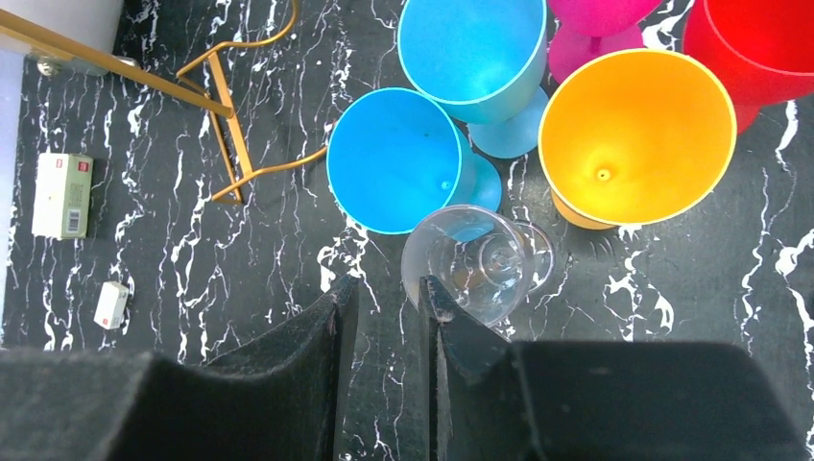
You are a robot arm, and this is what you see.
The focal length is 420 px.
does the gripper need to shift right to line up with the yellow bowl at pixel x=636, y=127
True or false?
true
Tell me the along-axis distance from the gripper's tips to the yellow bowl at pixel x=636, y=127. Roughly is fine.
It's 13 centimeters.
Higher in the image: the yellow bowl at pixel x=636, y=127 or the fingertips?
The yellow bowl at pixel x=636, y=127 is higher in the image.
